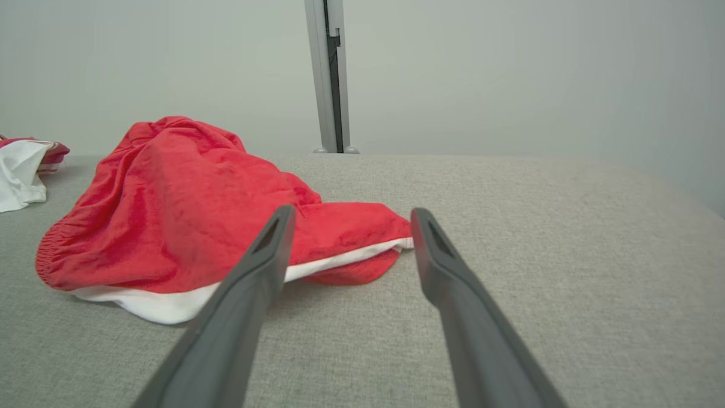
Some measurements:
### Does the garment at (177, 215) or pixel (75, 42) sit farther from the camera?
pixel (75, 42)

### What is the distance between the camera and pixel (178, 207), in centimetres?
19.4

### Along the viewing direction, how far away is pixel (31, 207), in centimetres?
31.6

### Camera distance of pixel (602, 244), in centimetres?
24.1

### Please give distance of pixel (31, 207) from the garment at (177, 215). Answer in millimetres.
288

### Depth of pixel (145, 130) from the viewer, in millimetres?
249

